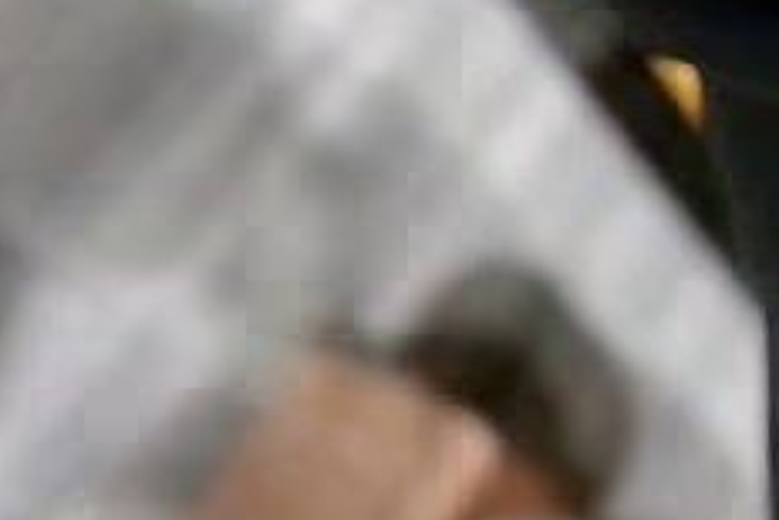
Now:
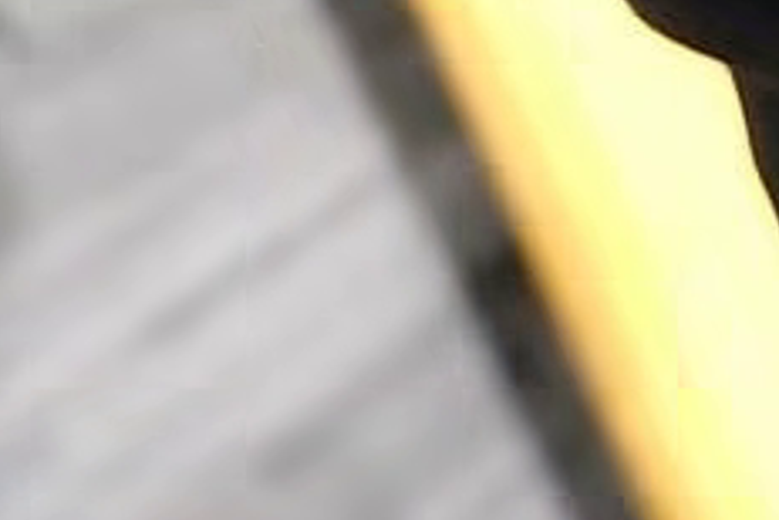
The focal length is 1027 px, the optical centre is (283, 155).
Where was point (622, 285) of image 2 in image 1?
out of view
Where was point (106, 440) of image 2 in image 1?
out of view
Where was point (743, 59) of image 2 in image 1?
on the gripper
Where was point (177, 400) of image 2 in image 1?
out of view
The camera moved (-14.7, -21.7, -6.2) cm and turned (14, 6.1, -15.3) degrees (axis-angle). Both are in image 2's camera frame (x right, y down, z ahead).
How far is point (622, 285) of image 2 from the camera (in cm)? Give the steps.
Match in image 1: out of view, so can't triangulate
Estimated depth ≈ 55.9 cm
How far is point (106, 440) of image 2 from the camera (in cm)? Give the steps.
Match in image 1: out of view, so can't triangulate
Estimated depth ≈ 60.9 cm
